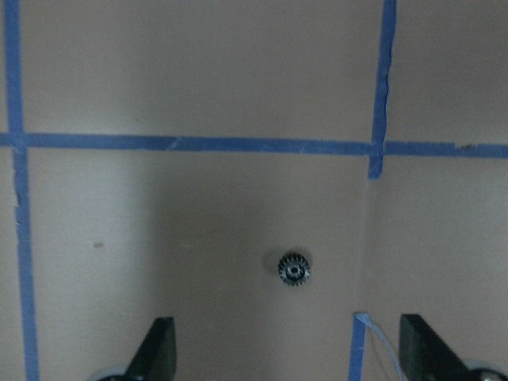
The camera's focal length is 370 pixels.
Q: What's the gear's width (centimeters)?
A: 2.1 centimetres
Q: please estimate depth for the gear
[a] 24.4 centimetres [b] 35.7 centimetres
A: a
